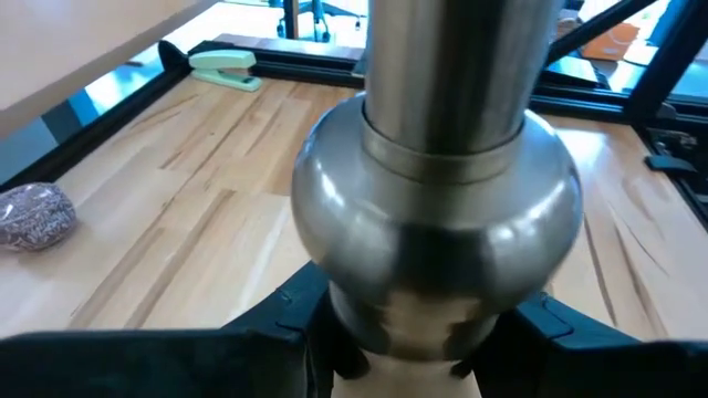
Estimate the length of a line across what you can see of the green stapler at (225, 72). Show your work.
Actual size ≈ 5.7 cm
Endpoints: (225, 50), (225, 85)
Size in the image = 85 - 50 = 35 px
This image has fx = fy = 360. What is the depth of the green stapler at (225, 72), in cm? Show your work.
Depth = focal length × actual size / size in the image = 360 × 5.7 / 35 = 58.6 cm
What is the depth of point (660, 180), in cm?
46.8
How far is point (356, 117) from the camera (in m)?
0.06
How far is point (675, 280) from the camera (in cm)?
34.3
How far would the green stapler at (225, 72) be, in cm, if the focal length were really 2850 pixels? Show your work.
Depth = focal length × actual size / size in the image = 2850 × 5.7 / 35 = 464.1 cm
